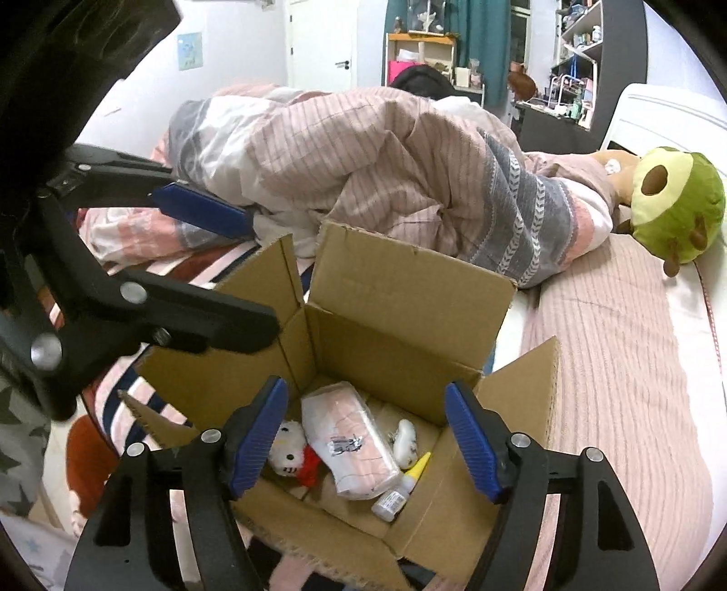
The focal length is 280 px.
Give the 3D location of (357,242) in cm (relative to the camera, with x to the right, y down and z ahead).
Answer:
(-0.4, -4.8, 19.7)

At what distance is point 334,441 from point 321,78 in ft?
11.549

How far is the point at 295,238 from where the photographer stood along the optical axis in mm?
445

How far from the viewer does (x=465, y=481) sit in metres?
0.120

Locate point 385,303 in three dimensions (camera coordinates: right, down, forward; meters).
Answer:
(0.016, -0.005, 0.200)

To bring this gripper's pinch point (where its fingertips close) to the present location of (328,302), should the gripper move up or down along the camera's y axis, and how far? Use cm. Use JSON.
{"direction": "up", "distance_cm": 4.3}

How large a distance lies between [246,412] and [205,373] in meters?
0.085

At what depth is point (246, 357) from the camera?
0.600ft

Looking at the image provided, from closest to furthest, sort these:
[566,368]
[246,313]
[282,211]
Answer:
[246,313]
[566,368]
[282,211]

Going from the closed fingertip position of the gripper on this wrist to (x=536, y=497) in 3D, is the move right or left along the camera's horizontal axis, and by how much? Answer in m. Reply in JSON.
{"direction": "right", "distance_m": 0.043}

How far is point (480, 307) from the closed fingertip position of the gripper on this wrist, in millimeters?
100

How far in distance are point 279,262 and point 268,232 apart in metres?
0.312

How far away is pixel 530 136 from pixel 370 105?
1109mm

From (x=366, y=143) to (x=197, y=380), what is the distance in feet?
1.070

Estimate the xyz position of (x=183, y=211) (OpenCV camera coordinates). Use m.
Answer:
(-0.095, -0.052, 0.119)

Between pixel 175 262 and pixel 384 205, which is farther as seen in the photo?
pixel 175 262

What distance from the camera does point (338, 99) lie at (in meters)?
0.318

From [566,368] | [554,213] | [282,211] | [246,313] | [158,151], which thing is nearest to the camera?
[246,313]

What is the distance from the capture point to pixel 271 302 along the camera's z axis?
189 mm

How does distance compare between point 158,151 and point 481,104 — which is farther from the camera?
point 481,104

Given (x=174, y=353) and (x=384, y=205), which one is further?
(x=384, y=205)

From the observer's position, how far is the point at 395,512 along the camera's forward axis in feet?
0.612

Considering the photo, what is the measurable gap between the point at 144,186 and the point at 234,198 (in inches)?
15.04

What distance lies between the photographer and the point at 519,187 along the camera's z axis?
0.948 ft

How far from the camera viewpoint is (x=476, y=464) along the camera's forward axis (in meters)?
0.074

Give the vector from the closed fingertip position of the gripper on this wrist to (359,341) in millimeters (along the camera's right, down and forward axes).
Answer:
(-4, -12, 97)

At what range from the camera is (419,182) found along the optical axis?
36.9 cm
